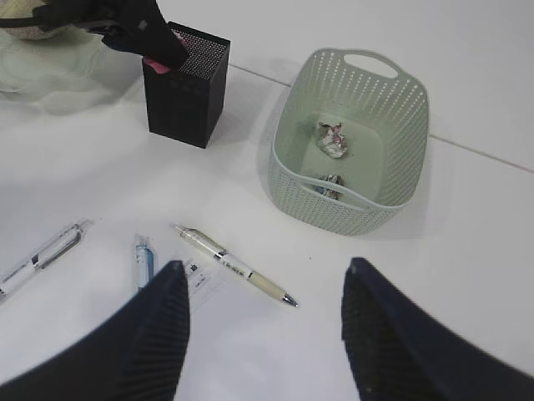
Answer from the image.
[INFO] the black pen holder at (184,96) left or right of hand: Left
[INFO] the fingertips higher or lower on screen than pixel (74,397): Higher
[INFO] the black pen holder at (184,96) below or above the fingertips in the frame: Above
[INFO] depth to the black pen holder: 43 centimetres
